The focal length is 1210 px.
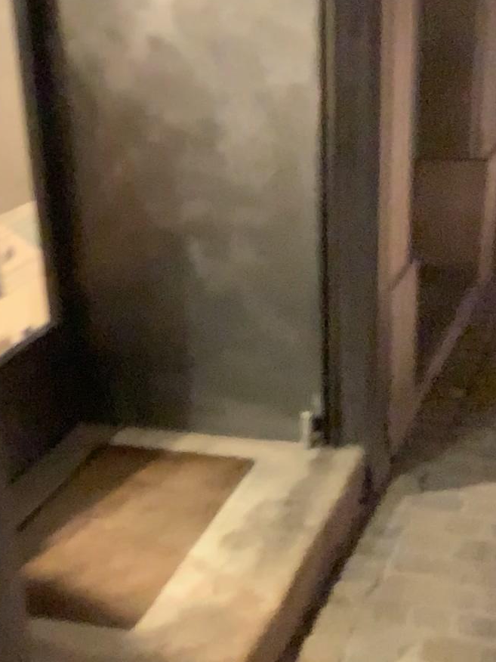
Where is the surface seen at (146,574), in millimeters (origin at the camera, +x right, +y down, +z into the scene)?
(-195, 467, 2300)

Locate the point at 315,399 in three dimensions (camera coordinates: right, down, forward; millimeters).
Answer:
(156, 156, 2774)

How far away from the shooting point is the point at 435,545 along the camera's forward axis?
8.61 ft

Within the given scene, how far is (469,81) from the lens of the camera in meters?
4.22

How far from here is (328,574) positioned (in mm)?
2503

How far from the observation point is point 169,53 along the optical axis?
261cm

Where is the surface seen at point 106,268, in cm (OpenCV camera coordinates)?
(-33, -14, 282)

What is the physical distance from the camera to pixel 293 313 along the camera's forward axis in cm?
272

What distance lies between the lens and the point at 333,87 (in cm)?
257

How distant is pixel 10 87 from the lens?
8.93 ft

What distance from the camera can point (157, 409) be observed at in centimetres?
291

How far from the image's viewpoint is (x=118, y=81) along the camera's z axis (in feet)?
8.75
